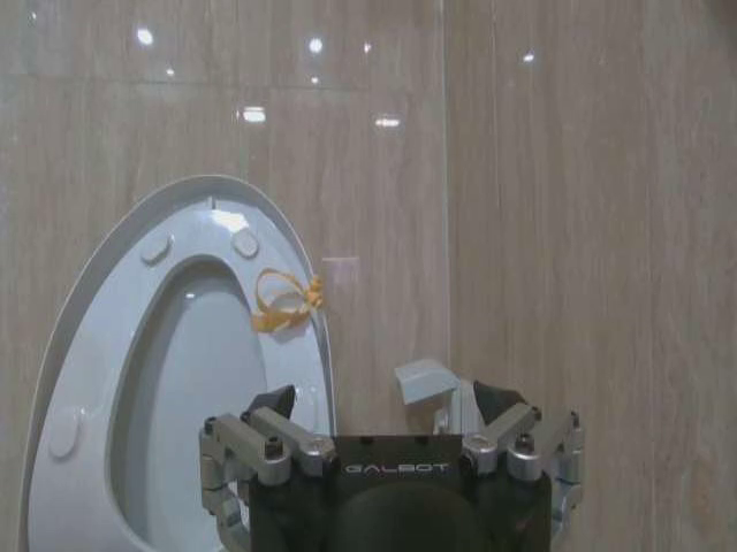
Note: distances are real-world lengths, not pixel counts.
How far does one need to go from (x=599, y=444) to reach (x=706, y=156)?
0.27 metres

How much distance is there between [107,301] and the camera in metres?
0.52

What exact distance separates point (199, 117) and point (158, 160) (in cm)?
11.2

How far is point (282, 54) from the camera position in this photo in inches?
33.70

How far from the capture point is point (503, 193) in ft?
2.26

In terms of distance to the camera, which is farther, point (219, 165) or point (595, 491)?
point (219, 165)

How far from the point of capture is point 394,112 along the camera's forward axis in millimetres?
897

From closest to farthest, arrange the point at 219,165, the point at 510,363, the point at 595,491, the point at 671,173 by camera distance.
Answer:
the point at 671,173
the point at 595,491
the point at 510,363
the point at 219,165

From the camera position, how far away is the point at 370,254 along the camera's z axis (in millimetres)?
865

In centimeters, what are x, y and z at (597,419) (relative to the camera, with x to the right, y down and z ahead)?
(27.8, 12.9, 46.0)

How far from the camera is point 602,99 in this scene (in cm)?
44.1

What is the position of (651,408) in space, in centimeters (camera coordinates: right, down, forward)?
(28.7, 9.9, 38.1)

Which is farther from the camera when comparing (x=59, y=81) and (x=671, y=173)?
(x=59, y=81)

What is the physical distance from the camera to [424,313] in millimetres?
874

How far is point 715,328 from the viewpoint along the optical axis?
31.8 cm

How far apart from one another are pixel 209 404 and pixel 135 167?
0.48 metres

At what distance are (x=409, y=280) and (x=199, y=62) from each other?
1.949ft

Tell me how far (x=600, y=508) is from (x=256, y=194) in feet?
1.91

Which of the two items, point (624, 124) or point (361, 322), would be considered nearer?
point (624, 124)

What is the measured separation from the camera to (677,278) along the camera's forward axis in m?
0.35

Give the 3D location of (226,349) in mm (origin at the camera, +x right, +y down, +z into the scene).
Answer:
(-223, 78, 568)

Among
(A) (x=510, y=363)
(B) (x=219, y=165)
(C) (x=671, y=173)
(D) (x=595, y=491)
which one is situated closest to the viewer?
(C) (x=671, y=173)

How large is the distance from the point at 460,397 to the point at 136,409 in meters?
0.56
